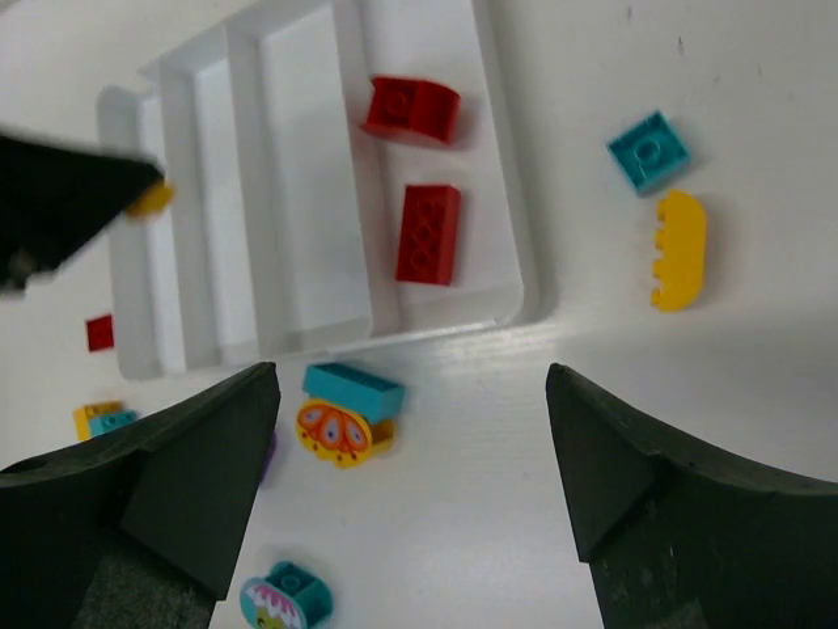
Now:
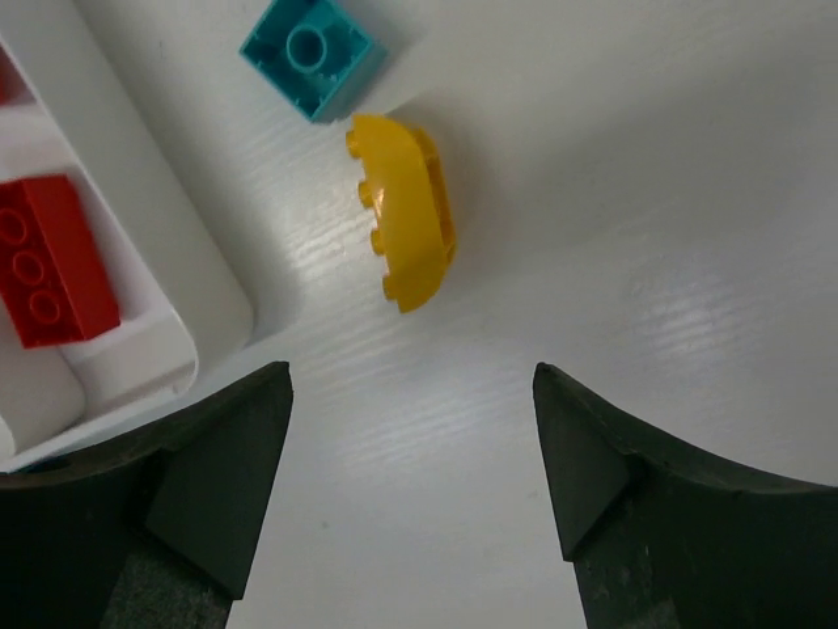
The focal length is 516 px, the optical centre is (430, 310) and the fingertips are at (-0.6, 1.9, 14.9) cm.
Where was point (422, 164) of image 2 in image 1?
[705, 226]
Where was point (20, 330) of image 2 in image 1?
[398, 268]
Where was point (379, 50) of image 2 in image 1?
[689, 161]
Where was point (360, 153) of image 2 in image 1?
[666, 213]
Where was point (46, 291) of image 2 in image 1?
[425, 250]
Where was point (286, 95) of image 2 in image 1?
[625, 172]
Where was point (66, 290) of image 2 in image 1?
[440, 253]
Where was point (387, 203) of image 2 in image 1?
[675, 244]
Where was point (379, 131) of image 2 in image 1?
[683, 201]
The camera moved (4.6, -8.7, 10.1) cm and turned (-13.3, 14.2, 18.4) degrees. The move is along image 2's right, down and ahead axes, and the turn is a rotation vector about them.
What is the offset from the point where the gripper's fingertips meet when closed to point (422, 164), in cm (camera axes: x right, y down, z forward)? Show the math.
Same point in image 1: (705, 226)
Lens distortion: small
Without the rotation = (705, 226) rotated by (13.3, -14.2, -18.4) degrees = (516, 46)
Disparity in y = 46 - 164 = -118 px
Pixels from centre = 46 - 310 = -264 px
Depth = (focal length * move down - pixels from centre * move ahead) / disparity = (516 * (-8.7) - (-264) * 10.1) / (-118) = (-4489.2 - (-2666.4)) / (-118) = -1822.8 / (-118) = 15.4 cm
Right of the camera = (x - centre x) * depth / focal length = (422 - 430) * 15.4 / 516 = -0.2 cm
Down from the camera = (y - centre y) * depth / focal length = (164 - 310) * 15.4 / 516 = -4.4 cm
Offset = (right, down, depth) - fingertips = (-0.2, -4.4, 15.4) - (-0.6, 1.9, 14.9) = (0.4, -6.3, 0.5) cm
Between the fingers? no
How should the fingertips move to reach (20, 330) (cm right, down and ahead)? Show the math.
Same point in image 1: (398, 268)
Lens distortion: small
Without the rotation = (398, 268) rotated by (13.3, -14.2, -18.4) degrees = (228, 174)
Disparity in x = 228 - 20 = 208 px
Pixels from centre = 228 - 430 = -202 px
Depth = (focal length * move right - pixels from centre * move ahead) / disparity = (516 * 4.6 - (-202) * 10.1) / 208 = (2373.6 - (-2040.2)) / 208 = 4413.8 / 208 = 21.2 cm
Right of the camera ≈ -17.1 cm
Down from the camera ≈ 0.8 cm
Offset = (right, down, depth) - fingertips = (-17.1, 0.8, 21.2) - (-0.6, 1.9, 14.9) = (-16.5, -1.1, 6.3) cm
Between the fingers? no
